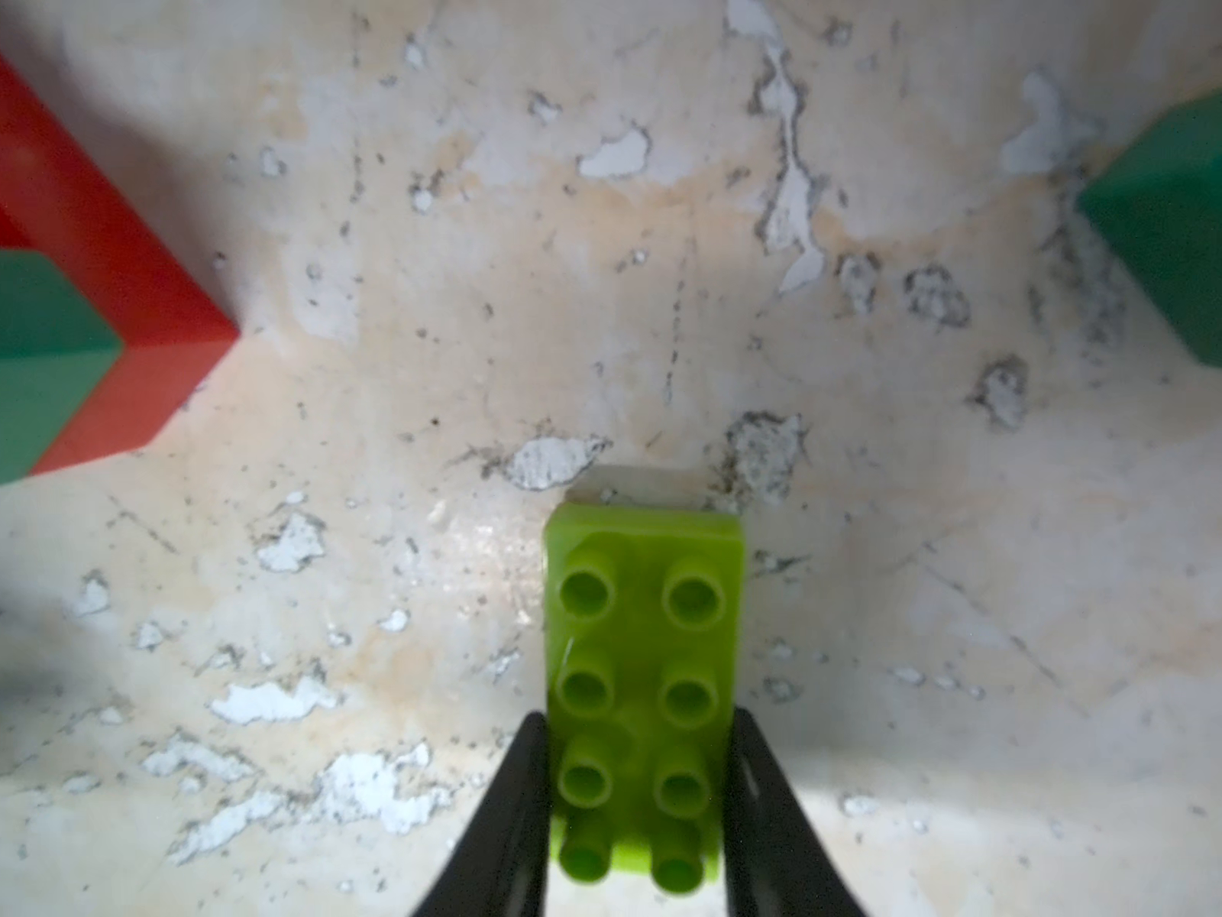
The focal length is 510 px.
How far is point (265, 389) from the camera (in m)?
0.09
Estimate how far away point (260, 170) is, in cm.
8.2
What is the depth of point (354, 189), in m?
0.08
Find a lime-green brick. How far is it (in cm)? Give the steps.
Location: (642, 590)
Edge pixels: (622, 869), (647, 510)
Size in the image = √((647 - 622)² + (869 - 510)²) = 360 px
True size ≈ 5.8 cm
Depth = focal length · true size / size in the image = 510 · 5.8 / 360 = 8.2 cm
